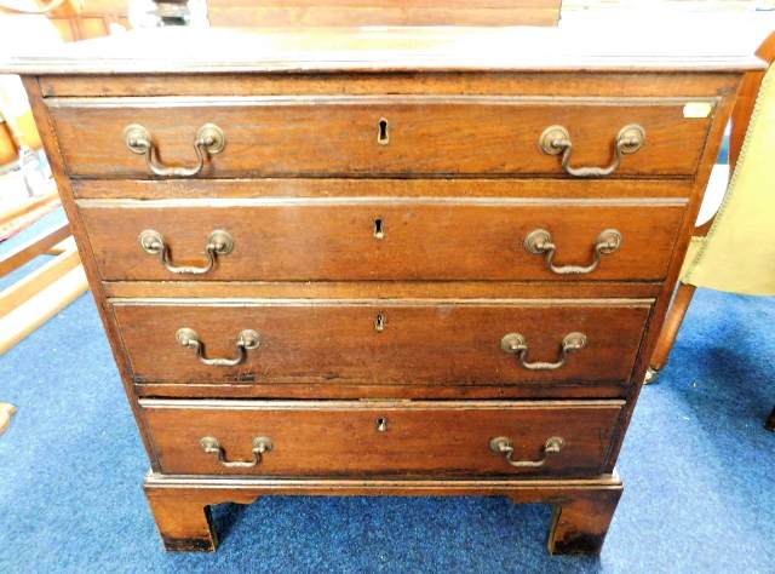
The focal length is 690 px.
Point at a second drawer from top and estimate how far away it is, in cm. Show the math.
Location: (379, 241)
Opposite edges: (89, 236), (675, 236)
Size in pixels = 675 - 89 = 586 px
Actual size ≈ 72.2 cm
Distance = focal length * actual size / size in pixels = 690 * 72.2 / 586 = 85.0 cm
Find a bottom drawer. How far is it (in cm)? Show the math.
Location: (380, 436)
Opposite edges: (151, 436), (609, 436)
Size in pixels = 609 - 151 = 458 px
Actual size ≈ 66.9 cm
Distance = focal length * actual size / size in pixels = 690 * 66.9 / 458 = 100.8 cm
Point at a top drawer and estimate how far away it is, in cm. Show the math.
Location: (377, 135)
Opposite edges: (57, 135), (706, 135)
Size in pixels = 706 - 57 = 649 px
Actual size ≈ 74.3 cm
Distance = focal length * actual size / size in pixels = 690 * 74.3 / 649 = 79.0 cm
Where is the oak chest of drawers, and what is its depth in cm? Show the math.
Location: (378, 254)
Opposite edges: (81, 248), (675, 267)
Size in pixels = sqrt((675 - 81)^2 + (267 - 248)^2) = 594 px
Actual size ≈ 73.8 cm
Distance = focal length * actual size / size in pixels = 690 * 73.8 / 594 = 85.7 cm
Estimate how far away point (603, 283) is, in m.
0.89
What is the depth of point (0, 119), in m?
1.46
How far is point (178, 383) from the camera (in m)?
0.97
